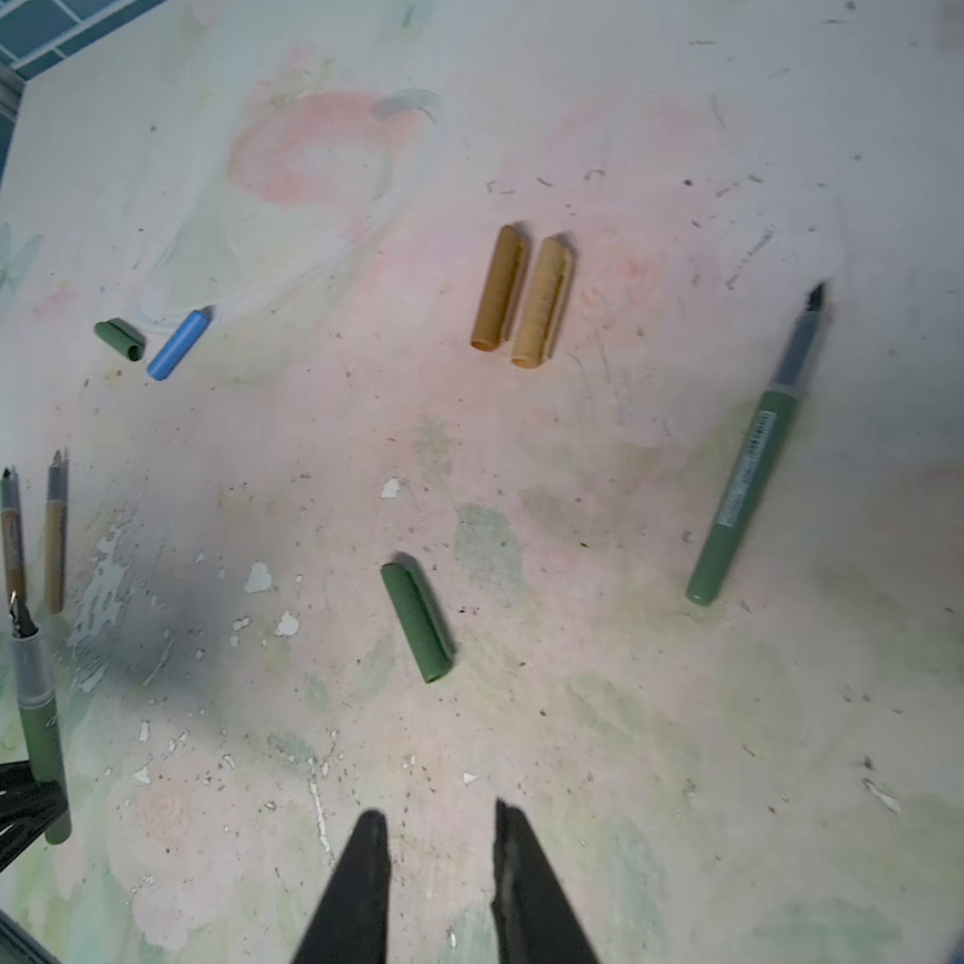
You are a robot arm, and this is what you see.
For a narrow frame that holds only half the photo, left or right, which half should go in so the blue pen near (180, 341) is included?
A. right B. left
B
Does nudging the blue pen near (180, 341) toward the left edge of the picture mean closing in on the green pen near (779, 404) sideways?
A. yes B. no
B
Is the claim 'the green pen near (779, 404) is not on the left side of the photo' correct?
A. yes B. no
A
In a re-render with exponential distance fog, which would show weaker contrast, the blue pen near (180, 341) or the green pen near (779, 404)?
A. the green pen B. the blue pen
B
